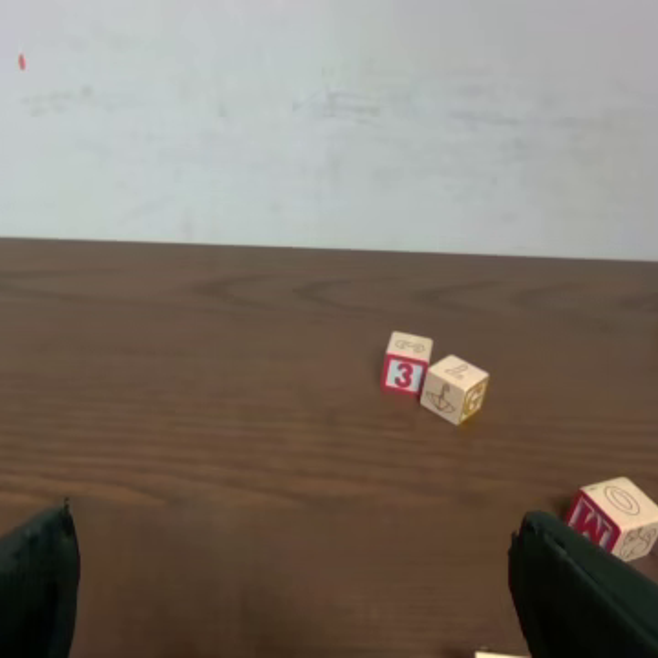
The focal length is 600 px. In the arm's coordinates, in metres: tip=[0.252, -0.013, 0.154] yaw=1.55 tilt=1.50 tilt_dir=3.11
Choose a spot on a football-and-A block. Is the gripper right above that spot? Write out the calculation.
Football-and-A block: at (408, 350)
Going straight down, the gripper lands: below the picture
Gap right in the picture ≈ 0.086 m
Gap up in the picture ≈ 0.276 m
Picture right, in the arm's axes = (cos(yaw), sin(yaw)) = (cos(1.55), sin(1.55)) = (0.021, 1.000)
Picture up, in the arm's axes = (-sin(yaw), cos(yaw)) = (-1.000, 0.021)
Move = gap right × picture right + gap up × picture up = 0.086 × (0.021, 1.000) + 0.276 × (-1.000, 0.021) = (-0.274, 0.092) m
New position = tip + move = (0.252, -0.013) + (-0.274, 0.092) = (-0.022, 0.079) m
Length of the move = √((-0.274)² + 0.092²) = 0.289 m
Lined up (within 0.02 m)? 0.289 ≥ 0.02, so no
